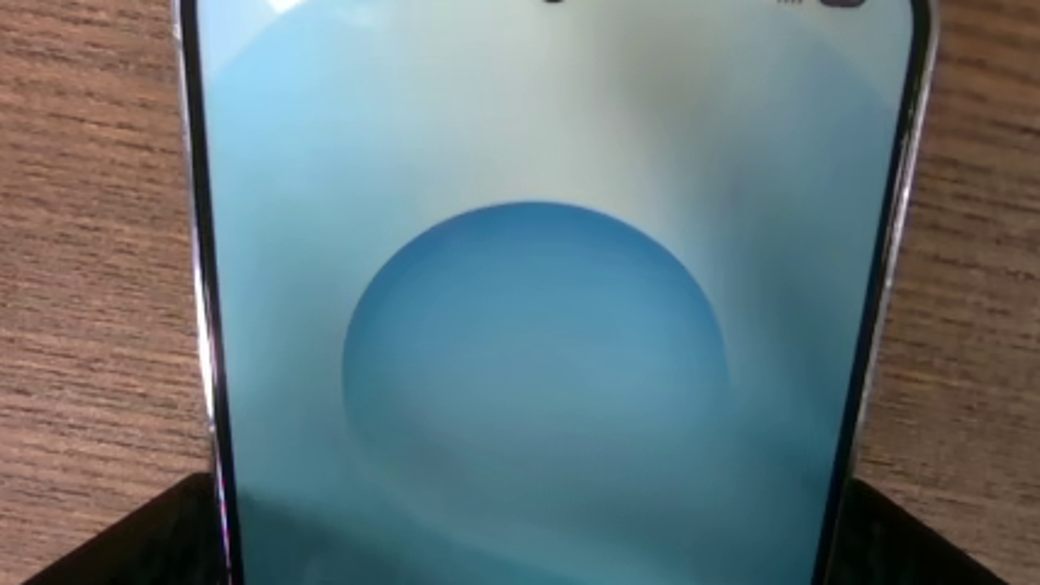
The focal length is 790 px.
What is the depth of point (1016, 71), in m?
0.082
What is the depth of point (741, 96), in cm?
7.5
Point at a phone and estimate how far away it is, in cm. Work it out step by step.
Pixel: (554, 125)
Edges: (198, 290), (885, 290)
Apparent size = 885 - 198 = 687 px
Physical size ≈ 7.1 cm
Distance from the camera = focal length · physical size / apparent size = 790 · 7.1 / 687 = 8.2 cm
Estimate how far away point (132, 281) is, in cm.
9.0
